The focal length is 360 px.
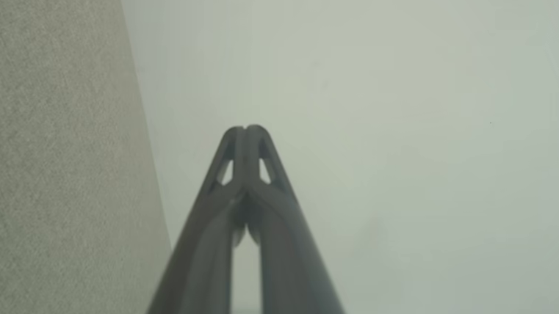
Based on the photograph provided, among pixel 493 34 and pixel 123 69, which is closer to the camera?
pixel 123 69

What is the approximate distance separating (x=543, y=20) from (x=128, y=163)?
2.303 ft

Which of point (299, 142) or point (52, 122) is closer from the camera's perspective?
point (52, 122)

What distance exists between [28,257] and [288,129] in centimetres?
57.1

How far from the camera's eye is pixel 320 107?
0.715 m

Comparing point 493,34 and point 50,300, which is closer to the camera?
point 50,300

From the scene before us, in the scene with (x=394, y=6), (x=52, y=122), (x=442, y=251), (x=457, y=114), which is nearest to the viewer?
(x=52, y=122)

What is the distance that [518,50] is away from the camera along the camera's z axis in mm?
655

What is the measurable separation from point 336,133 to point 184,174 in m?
0.345

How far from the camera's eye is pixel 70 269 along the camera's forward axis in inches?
10.21

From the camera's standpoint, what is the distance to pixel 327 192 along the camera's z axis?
88.2 centimetres

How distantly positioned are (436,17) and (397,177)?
37.8cm

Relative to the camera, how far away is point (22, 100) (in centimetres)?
19.5

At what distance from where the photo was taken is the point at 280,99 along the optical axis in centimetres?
69.4

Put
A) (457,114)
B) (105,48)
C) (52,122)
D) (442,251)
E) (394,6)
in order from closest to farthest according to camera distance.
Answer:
1. (52,122)
2. (105,48)
3. (394,6)
4. (457,114)
5. (442,251)

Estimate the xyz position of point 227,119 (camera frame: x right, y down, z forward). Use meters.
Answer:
(-0.106, -0.075, 0.714)

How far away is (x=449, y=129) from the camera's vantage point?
2.535ft

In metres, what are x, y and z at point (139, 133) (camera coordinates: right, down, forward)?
(-0.157, -0.026, 0.396)

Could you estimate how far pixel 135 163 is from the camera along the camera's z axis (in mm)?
382

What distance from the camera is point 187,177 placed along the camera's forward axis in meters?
0.819

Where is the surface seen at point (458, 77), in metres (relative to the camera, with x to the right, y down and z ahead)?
(0.336, -0.151, 0.688)

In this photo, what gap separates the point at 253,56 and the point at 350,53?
0.174m

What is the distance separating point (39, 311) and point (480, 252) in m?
0.953
